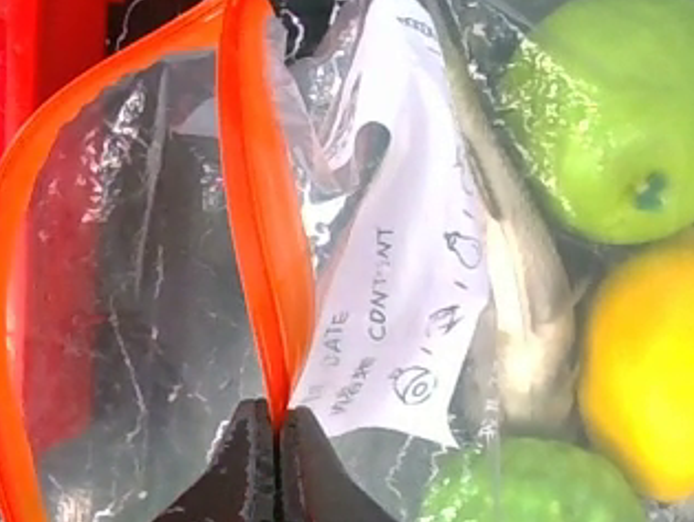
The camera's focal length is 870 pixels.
> For the point at column 556, row 503 and the point at column 239, row 485, which is farther from the camera? Answer in a sentence.
The point at column 556, row 503 is further away.
> From this vantage point, how far off is the point at column 613, row 492? Tell me briefly.
267 mm from the camera.
> Tell me the distance from the viewpoint to the point at column 631, row 382. Tell me briefly.
Depth: 270 mm.
> What's the z-distance of the point at column 25, row 58 from the camera? Tell me briefly.
322 mm from the camera.
> From this vantage point, how far off is the point at column 580, row 494? Tell me briefly.
Roughly 262 mm from the viewpoint.
> Depth to the point at column 644, row 322, please. Tell me briefly.
270 mm, roughly.
> How far off is the point at column 580, row 494 from the point at column 613, row 492? Tell me briefly.
Best guess: 12 mm.
